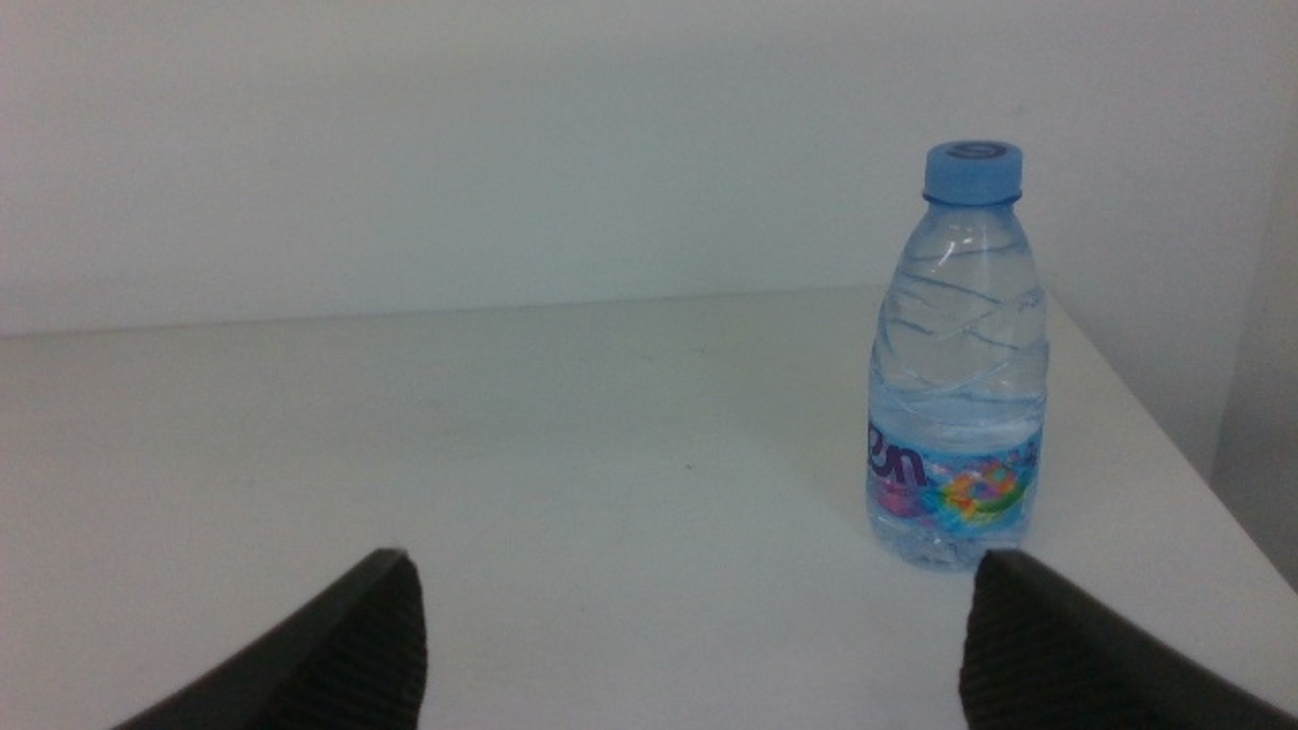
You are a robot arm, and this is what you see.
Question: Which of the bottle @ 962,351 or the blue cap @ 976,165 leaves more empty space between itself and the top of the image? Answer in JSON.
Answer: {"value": "the bottle"}

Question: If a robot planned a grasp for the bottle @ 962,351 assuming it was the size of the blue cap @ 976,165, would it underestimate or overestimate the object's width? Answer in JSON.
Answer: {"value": "underestimate"}

